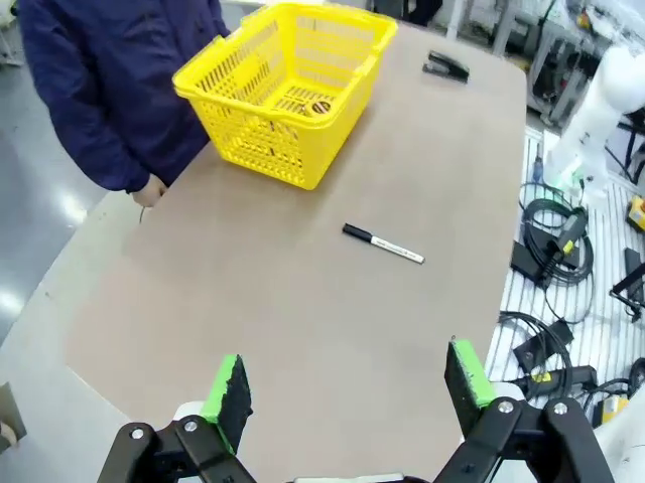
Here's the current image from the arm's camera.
**Question:** Estimate how far the basket near (287, 86) lies from the spot at (576, 335) in the physical scene.
**Answer:** Roughly 84.6 centimeters.

**Question:** Camera distance of the spot at (188, 148)?
**Answer:** About 72.5 centimeters from the camera.

**Question:** the depth at the spot at (576, 335)?
**Answer:** The depth is 64.1 centimeters.

**Question:** Determine whether the basket near (287, 86) is positioned at a distance of less than 60 centimeters from the camera. Return a boolean.
**Answer:** false

